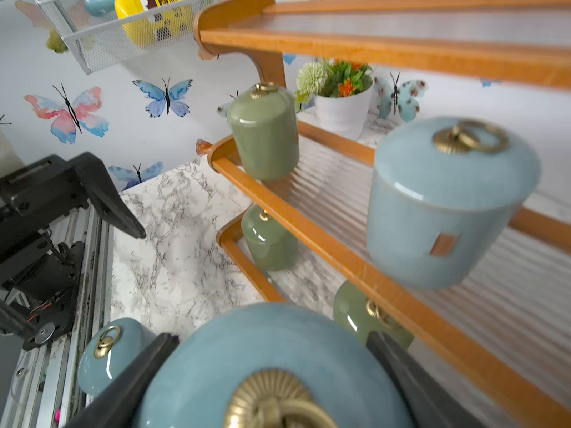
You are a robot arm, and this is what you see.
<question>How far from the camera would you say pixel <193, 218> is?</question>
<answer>~0.488 m</answer>
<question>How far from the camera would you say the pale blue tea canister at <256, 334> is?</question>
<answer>~0.068 m</answer>
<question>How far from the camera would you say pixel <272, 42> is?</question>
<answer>~0.179 m</answer>
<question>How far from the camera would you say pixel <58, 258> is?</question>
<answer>~0.415 m</answer>
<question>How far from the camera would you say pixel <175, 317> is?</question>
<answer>~0.354 m</answer>
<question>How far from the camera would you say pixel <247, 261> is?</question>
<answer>~0.377 m</answer>
